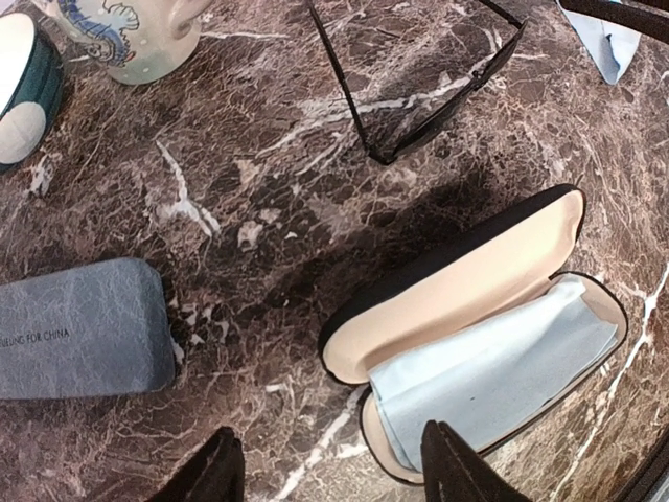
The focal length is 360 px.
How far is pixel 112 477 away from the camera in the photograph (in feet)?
0.549

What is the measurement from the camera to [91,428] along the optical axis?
0.561 ft

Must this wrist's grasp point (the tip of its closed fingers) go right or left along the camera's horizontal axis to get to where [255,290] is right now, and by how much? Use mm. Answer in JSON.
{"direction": "left", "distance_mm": 39}

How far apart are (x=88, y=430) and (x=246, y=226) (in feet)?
0.538

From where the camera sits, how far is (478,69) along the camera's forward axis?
20.7 cm

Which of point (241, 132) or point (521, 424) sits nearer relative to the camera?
point (521, 424)

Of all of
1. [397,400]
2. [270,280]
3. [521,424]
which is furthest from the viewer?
[270,280]

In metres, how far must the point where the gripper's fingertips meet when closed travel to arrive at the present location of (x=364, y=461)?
0.106

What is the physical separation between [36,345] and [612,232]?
365mm

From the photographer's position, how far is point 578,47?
217 mm

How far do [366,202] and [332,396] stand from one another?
0.347 ft

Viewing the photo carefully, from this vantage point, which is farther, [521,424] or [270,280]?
[270,280]

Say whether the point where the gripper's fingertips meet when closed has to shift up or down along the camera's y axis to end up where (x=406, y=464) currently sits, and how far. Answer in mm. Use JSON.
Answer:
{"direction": "down", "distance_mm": 42}

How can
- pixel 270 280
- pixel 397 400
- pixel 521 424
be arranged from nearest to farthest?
pixel 521 424
pixel 397 400
pixel 270 280

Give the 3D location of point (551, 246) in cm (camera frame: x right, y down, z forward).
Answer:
(12.5, -0.3, 17.2)

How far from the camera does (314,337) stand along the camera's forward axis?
183 mm

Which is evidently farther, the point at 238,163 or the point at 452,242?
the point at 238,163

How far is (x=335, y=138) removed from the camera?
197mm

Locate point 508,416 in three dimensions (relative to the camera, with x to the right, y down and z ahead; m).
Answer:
(0.086, 0.077, 0.142)

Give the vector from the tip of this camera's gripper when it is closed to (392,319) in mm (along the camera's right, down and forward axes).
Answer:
(27, -25, 60)

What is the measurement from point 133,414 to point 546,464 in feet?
0.858

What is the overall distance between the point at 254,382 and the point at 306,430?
1.52 inches

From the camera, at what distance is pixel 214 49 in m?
0.202

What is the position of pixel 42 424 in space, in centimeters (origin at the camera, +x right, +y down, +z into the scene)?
(-19.0, 11.5, 16.9)

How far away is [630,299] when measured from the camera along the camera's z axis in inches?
7.57

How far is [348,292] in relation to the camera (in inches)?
7.35

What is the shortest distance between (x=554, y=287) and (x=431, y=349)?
0.273 ft
